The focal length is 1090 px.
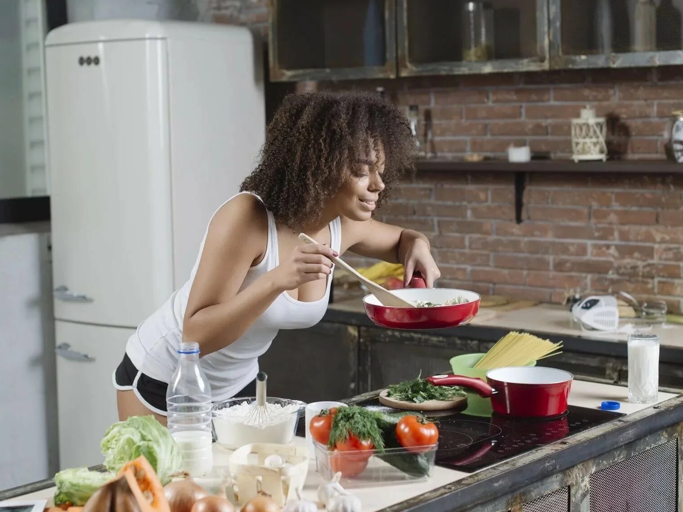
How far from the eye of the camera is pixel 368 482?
2.00 metres

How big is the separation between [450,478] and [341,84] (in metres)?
2.99

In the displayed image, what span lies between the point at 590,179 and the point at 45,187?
235 centimetres

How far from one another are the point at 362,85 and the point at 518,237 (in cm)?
97

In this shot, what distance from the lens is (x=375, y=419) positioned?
81.3 inches

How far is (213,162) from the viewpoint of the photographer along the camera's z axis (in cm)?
443

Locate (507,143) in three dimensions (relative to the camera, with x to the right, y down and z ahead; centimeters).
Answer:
(67, -45, 441)

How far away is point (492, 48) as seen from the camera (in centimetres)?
406

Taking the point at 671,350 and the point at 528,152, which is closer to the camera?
the point at 671,350

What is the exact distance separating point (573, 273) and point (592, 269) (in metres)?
0.08

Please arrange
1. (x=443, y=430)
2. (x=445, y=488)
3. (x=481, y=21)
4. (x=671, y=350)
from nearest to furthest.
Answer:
(x=445, y=488)
(x=443, y=430)
(x=671, y=350)
(x=481, y=21)

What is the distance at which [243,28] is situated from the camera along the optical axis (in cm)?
465

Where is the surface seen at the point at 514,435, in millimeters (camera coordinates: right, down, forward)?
(367, 381, 2336)

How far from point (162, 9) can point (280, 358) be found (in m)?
1.78

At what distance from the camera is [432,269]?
9.57 ft

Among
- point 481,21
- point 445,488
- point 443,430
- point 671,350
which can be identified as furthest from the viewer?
point 481,21

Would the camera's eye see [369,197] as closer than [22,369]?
Yes

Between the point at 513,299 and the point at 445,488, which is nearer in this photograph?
the point at 445,488

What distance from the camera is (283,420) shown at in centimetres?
216

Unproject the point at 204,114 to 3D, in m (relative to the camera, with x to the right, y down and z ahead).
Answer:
(-0.55, -0.57, 4.39)

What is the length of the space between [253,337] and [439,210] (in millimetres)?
2110

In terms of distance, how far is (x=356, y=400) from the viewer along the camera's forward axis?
2.59m

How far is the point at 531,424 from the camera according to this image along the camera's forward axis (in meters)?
2.42
